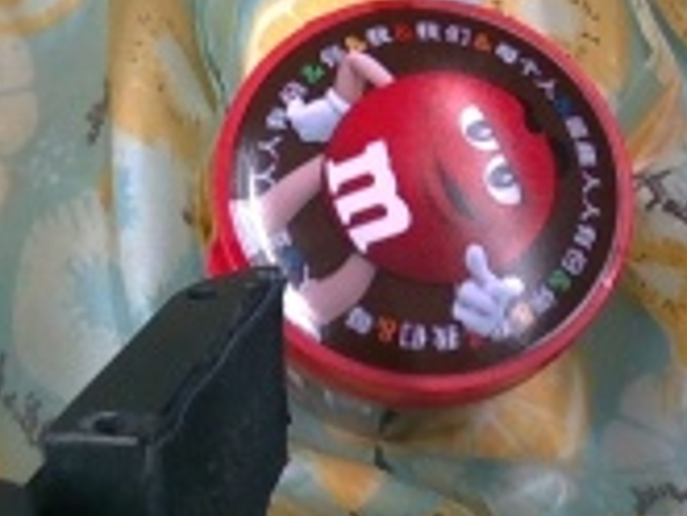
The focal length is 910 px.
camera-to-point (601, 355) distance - 7.7 inches
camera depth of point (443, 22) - 5.7 inches
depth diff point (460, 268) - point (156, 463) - 2.6 inches
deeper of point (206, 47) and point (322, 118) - point (206, 47)
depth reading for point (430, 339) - 5.1 inches
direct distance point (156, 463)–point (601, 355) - 5.8 inches
